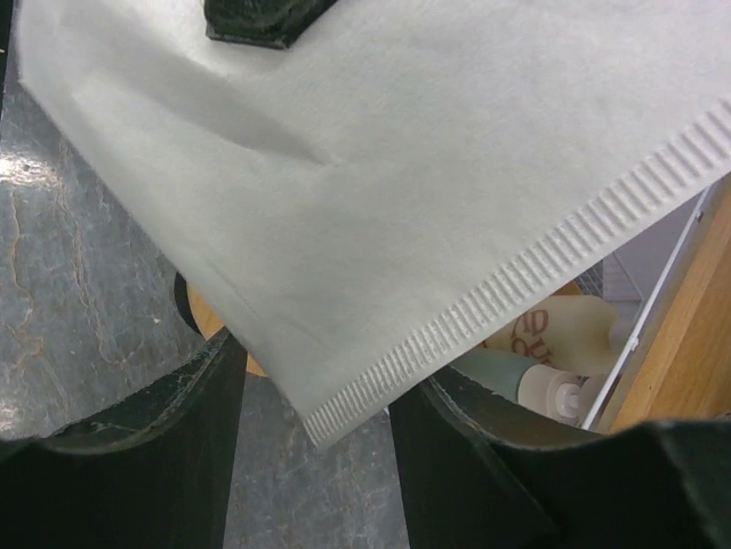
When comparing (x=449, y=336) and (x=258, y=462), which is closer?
(x=449, y=336)

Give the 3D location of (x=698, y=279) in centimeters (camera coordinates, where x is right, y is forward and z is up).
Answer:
(21.7, 34.1, -0.3)

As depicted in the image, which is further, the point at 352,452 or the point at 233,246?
the point at 352,452

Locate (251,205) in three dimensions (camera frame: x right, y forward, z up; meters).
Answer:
(-0.020, 0.086, 0.012)

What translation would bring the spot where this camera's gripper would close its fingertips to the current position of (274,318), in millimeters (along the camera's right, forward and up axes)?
(-2, -54, 9)

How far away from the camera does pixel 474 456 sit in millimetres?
64

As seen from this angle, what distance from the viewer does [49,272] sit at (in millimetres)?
355

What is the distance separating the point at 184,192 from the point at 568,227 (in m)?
0.066

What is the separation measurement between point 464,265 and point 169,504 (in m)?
0.060

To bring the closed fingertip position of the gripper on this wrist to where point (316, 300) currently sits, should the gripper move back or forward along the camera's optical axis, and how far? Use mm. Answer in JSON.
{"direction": "back", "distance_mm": 57}

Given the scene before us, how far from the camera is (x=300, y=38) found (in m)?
0.073

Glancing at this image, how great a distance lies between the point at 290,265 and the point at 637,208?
0.186ft

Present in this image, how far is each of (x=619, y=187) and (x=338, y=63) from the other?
0.154ft

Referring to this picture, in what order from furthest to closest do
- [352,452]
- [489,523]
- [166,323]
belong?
[352,452], [166,323], [489,523]

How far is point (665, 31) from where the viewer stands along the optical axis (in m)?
0.071

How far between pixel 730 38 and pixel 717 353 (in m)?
0.342

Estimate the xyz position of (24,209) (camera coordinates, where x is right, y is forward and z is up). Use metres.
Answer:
(-0.258, 0.349, 0.049)

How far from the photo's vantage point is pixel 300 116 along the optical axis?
77 mm

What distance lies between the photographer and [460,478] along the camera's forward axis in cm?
7.0

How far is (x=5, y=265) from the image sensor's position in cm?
34.0

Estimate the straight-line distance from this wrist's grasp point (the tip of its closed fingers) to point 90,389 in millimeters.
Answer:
303

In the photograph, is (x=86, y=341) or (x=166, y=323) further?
(x=166, y=323)

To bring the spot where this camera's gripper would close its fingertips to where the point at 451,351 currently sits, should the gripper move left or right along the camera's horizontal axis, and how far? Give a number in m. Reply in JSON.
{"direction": "right", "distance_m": 0.032}

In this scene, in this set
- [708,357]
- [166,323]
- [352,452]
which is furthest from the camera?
[352,452]

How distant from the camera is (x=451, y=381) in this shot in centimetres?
9.9

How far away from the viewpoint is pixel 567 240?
0.273 ft

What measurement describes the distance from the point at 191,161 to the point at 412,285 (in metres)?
0.045
